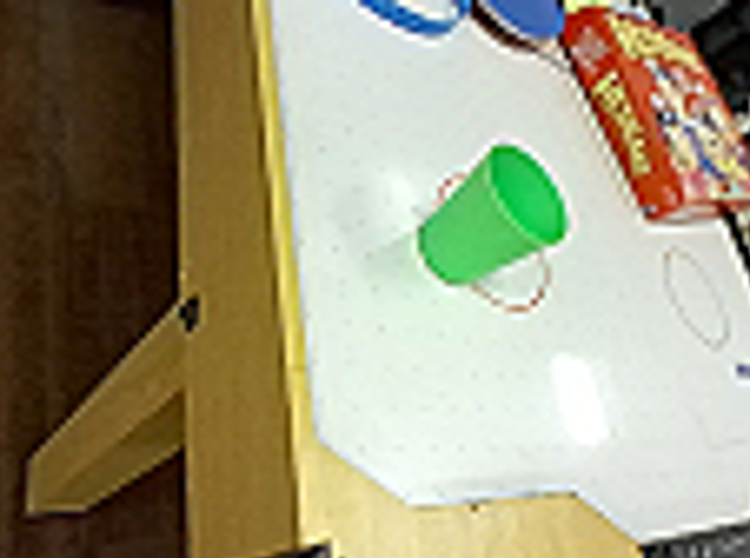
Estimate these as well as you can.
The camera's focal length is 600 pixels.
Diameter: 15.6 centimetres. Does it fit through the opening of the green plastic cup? No
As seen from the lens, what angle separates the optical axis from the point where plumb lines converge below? 45°
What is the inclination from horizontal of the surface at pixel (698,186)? 7°
